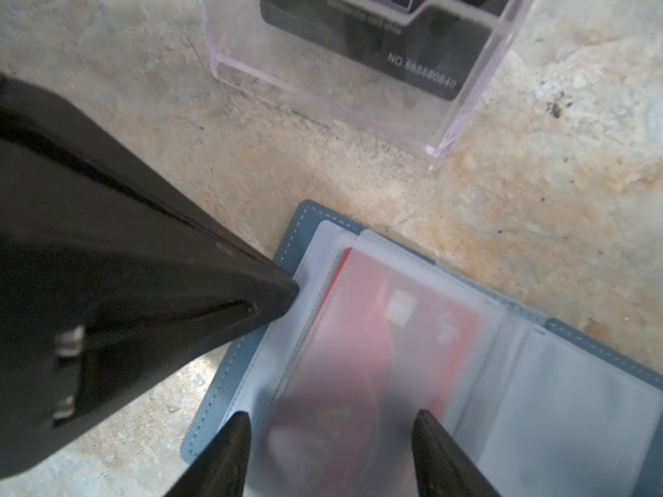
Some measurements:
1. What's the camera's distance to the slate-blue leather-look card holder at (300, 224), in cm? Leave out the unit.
11.3
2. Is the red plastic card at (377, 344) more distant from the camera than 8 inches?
no
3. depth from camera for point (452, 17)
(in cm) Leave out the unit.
7.9
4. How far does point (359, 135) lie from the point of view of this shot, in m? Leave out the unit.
0.119
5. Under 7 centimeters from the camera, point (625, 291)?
no
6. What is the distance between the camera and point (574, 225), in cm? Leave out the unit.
11.3
